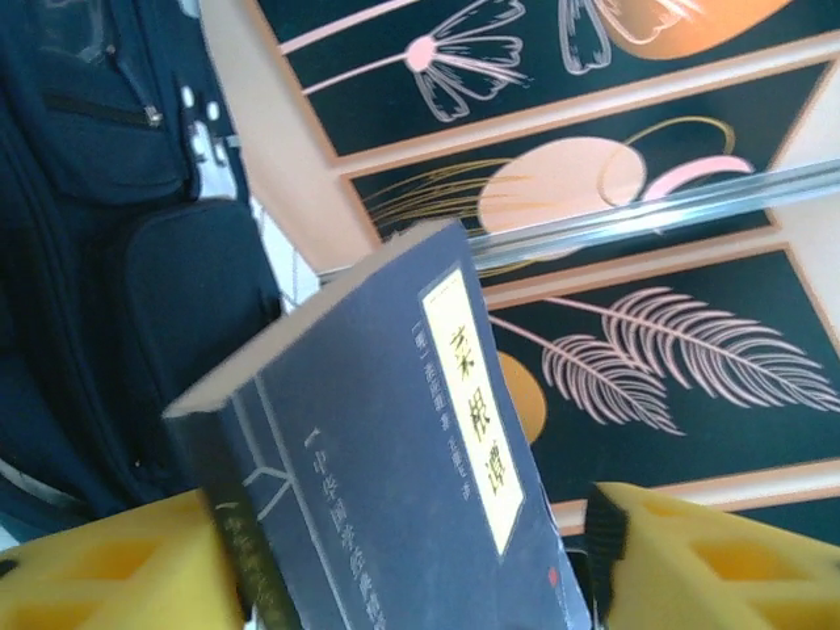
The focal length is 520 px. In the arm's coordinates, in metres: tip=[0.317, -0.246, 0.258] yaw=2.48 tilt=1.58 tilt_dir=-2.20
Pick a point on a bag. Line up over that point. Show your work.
Bag: pixel (138, 278)
Spot straight below the gripper: left of the image
Gap right in the image ≈ -0.015 m (measured in the arm's xy plane; from this camera angle, the point appears right of the landing spot)
Gap up in the image ≈ 0.174 m
Image right, in the arm's axes = (cos(yaw), sin(yaw)) = (cos(2.48), sin(2.48)) = (-0.789, 0.614)
Image up, in the arm's axes = (-sin(yaw), cos(yaw)) = (-0.614, -0.789)
Move = gap right × image right + gap up × image up = -0.015 × (-0.789, 0.614) + 0.174 × (-0.614, -0.789) = (-0.095, -0.146) m
Target = tip + move = (0.317, -0.246) + (-0.095, -0.146) = (0.222, -0.392) m
Distance to move = √((-0.095)² + (-0.146)²) = 0.174 m
Lined up to begin with (within 0.02 m)? 0.174 ≥ 0.02, so no
